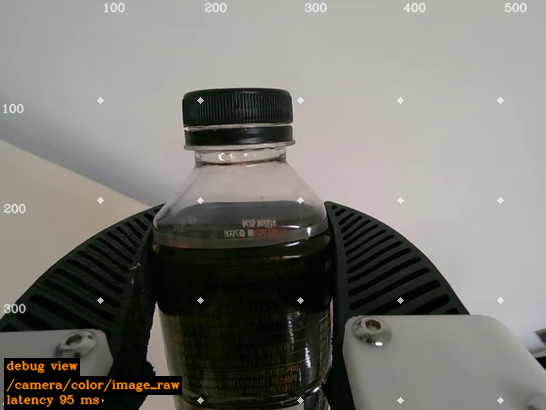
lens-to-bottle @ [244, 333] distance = 9.3 cm
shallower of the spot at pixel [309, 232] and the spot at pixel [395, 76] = the spot at pixel [309, 232]
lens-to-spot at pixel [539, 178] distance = 72.8 cm
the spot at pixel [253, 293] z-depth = 9.1 cm
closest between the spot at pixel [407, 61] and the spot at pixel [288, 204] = the spot at pixel [288, 204]
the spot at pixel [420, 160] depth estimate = 65.8 cm
